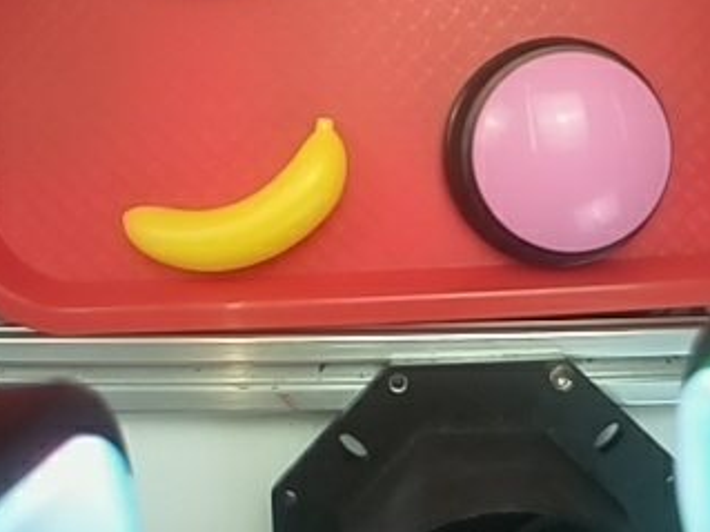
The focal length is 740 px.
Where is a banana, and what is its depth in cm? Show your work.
Pixel: (245, 214)
Opposite edges: (151, 257), (348, 164)
Size in pixels = sqrt((348 - 151)**2 + (257 - 164)**2) = 218 px
Real size ~ 8.0 cm
Depth = focal length * real size / size in pixels = 740 * 8.0 / 218 = 27.2 cm
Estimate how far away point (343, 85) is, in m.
0.290
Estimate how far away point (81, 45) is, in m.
0.288
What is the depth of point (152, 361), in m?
0.287
